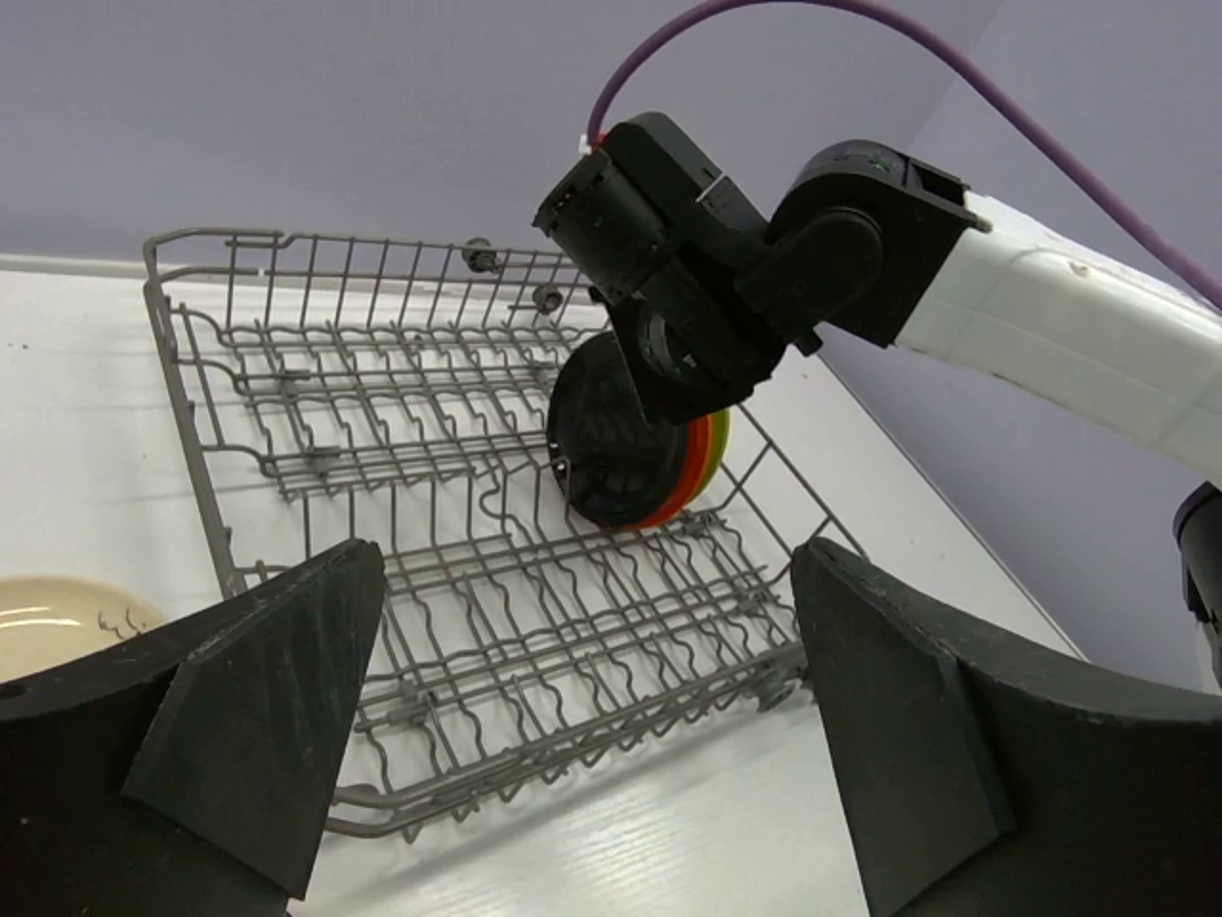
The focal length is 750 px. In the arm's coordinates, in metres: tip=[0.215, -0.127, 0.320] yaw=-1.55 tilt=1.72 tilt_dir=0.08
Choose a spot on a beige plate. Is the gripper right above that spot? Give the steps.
Beige plate: pixel (58, 619)
Going straight down, the gripper lands: below the image
Error right in the image ≈ -0.196 m
Error up in the image ≈ 0.142 m
Image right, in the arm's axes = (cos(yaw), sin(yaw)) = (cos(-1.55), sin(-1.55)) = (0.021, -1.000)
Image up, in the arm's axes = (-sin(yaw), cos(yaw)) = (1.000, 0.021)
Move = error right × image right + error up × image up = -0.196 × (0.021, -1.000) + 0.142 × (1.000, 0.021) = (0.138, 0.199) m
Goal = tip + move = (0.215, -0.127) + (0.138, 0.199) = (0.353, 0.072) m
Distance to move = √(0.138² + 0.199²) = 0.242 m
Lined up (within 0.02 m)? 0.242 ≥ 0.02, so no
